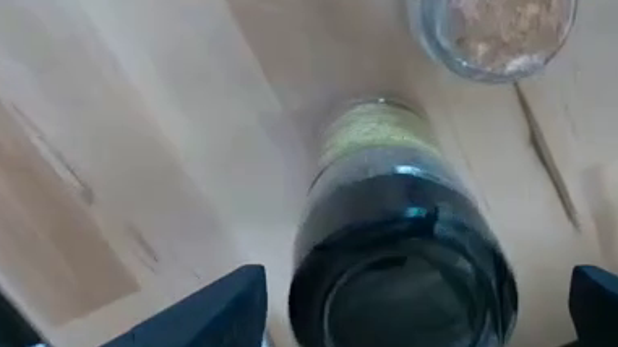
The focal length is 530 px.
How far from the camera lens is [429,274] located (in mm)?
94

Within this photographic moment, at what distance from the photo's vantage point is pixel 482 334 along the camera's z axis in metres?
0.10

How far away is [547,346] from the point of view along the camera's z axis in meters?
0.23

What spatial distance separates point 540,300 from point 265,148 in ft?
0.44

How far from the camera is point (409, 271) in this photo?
0.309 ft

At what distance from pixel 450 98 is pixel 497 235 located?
0.06m

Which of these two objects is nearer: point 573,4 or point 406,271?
point 406,271

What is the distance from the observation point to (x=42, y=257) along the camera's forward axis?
225 mm

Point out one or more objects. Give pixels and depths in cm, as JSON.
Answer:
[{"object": "black-lidded spice jar", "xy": [403, 300], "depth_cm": 9.6}]

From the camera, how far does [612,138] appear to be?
18.8cm

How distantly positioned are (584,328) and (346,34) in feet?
0.41

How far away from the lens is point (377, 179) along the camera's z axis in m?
0.11

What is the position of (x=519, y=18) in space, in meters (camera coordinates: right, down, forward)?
(0.052, -0.038, 0.125)

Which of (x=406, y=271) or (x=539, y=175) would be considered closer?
(x=406, y=271)

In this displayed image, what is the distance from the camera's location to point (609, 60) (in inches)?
7.02

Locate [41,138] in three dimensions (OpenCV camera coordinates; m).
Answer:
(-0.098, -0.013, 0.206)

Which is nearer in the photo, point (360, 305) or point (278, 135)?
point (360, 305)

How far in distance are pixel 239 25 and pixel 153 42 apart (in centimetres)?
3.1
